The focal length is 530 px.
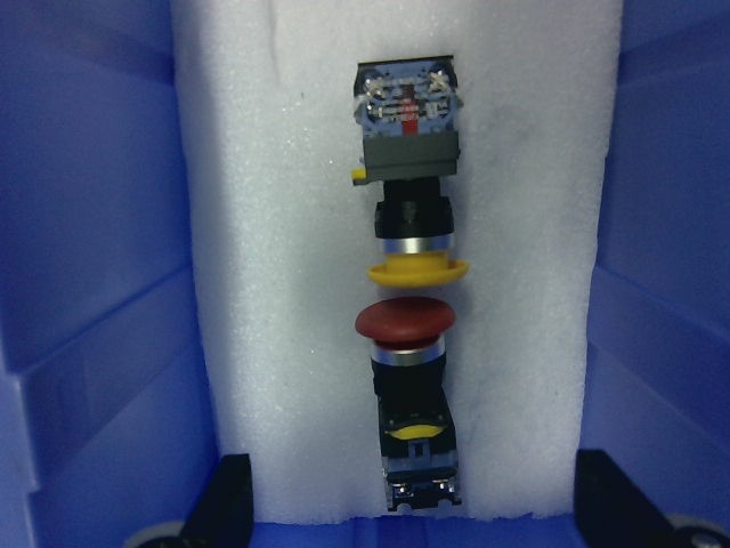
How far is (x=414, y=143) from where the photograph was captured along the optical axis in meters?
0.180

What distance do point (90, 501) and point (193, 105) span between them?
144 millimetres

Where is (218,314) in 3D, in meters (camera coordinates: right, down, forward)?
(-0.064, 0.016, 0.226)

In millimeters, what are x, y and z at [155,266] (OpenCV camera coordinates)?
(-77, -3, 193)

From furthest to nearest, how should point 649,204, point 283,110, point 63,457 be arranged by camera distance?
point 283,110 > point 649,204 > point 63,457

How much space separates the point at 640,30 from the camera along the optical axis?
187 mm

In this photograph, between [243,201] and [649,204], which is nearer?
[649,204]

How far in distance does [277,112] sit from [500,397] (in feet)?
0.504

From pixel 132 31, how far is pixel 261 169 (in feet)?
0.211

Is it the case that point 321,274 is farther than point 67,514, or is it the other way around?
point 321,274

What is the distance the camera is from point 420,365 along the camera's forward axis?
0.648 ft

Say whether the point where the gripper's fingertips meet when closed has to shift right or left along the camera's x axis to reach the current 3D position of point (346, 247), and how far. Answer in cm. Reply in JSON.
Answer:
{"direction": "left", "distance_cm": 2.2}

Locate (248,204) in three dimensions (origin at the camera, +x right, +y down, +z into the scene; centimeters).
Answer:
(-4.9, -2.9, 21.6)

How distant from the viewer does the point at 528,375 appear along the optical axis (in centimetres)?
23.2

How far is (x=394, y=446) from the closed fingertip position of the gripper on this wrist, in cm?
4.2

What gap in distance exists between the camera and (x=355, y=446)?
0.240 m

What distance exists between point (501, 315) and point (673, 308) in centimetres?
7.2

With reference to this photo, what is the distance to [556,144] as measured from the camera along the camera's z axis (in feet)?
0.689

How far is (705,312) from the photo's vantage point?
5.96 inches

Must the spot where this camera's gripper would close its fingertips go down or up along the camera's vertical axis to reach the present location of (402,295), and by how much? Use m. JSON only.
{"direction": "up", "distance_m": 0.049}

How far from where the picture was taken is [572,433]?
0.238 metres

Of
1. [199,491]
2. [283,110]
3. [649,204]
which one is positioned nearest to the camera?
[649,204]

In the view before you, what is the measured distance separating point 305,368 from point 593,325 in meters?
0.124

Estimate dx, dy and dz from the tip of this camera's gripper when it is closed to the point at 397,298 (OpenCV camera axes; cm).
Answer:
(0.0, -4.8, 5.5)

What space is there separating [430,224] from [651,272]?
77 millimetres

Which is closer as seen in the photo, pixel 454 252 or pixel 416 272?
pixel 416 272

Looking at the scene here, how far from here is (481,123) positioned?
20.9 centimetres
